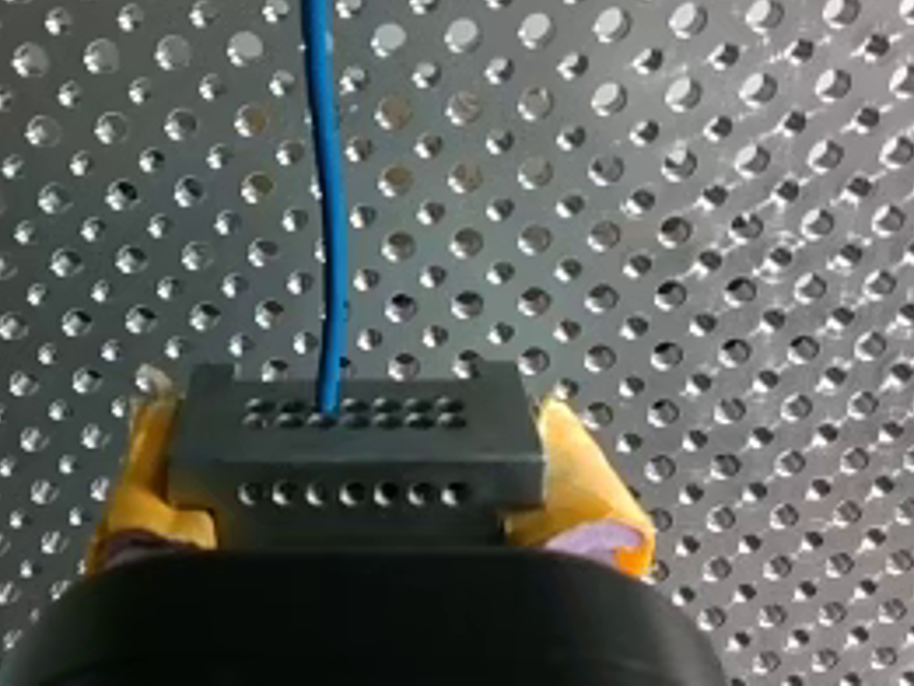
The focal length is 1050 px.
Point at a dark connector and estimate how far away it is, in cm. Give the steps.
Pixel: (362, 432)
Edges: (169, 458), (540, 454)
Apparent span = sqrt((540 - 169)^2 + (458 - 454)^2) = 371 px
Real span: about 4.2 cm
Distance = focal length * real span / apparent span = 1050 * 4.2 / 371 = 11.9 cm
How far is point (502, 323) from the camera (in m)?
0.322
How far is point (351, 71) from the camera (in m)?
0.296
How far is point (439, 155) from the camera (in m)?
0.302
